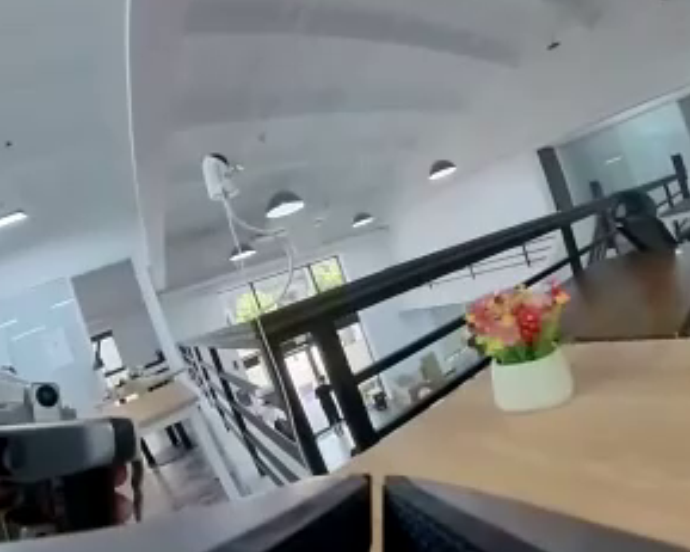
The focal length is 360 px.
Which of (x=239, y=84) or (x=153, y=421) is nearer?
(x=153, y=421)

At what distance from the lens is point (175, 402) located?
1562mm

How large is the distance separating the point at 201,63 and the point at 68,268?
3186 mm

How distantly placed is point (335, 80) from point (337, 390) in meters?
4.710

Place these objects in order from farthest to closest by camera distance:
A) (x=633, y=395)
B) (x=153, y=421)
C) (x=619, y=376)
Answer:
(x=153, y=421)
(x=619, y=376)
(x=633, y=395)

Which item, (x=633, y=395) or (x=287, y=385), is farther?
(x=287, y=385)

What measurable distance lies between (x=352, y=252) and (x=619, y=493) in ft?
28.633

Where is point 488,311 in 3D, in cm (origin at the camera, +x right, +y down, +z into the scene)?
(20.8, 5.1, 49.5)

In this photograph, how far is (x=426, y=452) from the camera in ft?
1.575

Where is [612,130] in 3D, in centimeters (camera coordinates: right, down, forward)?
(521.4, -303.6, 584.0)

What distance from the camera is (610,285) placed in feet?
3.414

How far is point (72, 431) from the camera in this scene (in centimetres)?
15.7

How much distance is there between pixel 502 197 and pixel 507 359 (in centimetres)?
736.2

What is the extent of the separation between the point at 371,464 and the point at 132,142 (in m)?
2.111

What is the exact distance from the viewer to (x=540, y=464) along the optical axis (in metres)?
0.349

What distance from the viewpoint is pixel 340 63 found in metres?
4.292

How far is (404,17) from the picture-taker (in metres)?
3.744

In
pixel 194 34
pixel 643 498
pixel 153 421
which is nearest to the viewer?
pixel 643 498

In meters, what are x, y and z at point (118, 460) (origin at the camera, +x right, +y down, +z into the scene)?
(-0.121, 0.093, 0.159)

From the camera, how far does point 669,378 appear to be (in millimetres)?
379

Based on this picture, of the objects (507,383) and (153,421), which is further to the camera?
(153,421)

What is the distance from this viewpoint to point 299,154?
6.512 m

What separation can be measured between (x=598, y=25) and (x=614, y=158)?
8.989ft
